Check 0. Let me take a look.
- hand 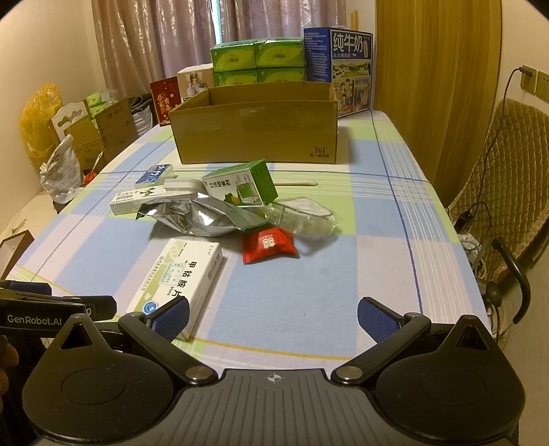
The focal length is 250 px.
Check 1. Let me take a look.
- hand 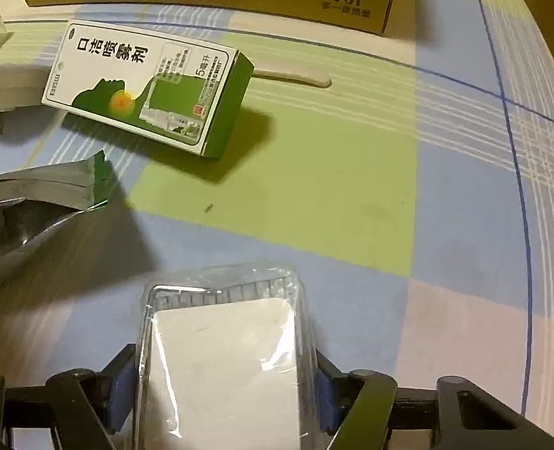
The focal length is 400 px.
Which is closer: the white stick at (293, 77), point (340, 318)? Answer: Should be point (340, 318).
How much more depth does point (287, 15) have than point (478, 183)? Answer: Close to 7 centimeters.
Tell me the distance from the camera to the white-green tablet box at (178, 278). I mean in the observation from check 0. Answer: About 27 centimeters.
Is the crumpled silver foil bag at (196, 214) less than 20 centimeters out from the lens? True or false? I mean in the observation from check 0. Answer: false
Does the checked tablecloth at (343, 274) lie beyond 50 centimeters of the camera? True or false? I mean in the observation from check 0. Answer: false
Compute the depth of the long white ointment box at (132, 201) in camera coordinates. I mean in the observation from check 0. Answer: 38 centimeters or so.
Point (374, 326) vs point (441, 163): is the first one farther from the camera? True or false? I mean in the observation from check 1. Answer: false
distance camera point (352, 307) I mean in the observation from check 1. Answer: 18 centimeters.
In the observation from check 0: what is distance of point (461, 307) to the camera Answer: Point (461, 307) sits about 23 centimeters away.
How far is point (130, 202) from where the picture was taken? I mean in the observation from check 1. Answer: I'd estimate 20 centimeters.
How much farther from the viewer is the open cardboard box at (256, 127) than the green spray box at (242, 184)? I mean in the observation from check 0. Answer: by 12 centimeters
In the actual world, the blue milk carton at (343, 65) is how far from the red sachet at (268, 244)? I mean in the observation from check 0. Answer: About 56 centimeters apart.
